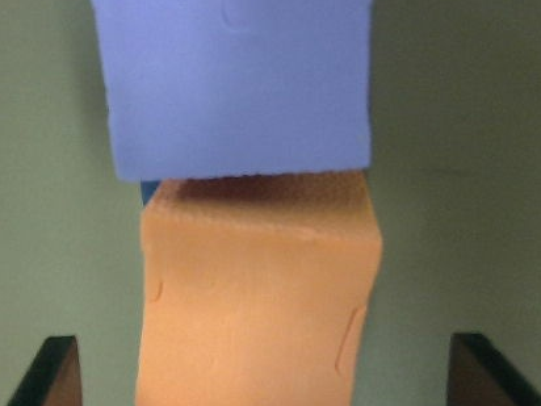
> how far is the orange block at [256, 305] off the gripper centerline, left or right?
0.002 m to the left
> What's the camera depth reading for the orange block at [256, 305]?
approx. 0.156 m
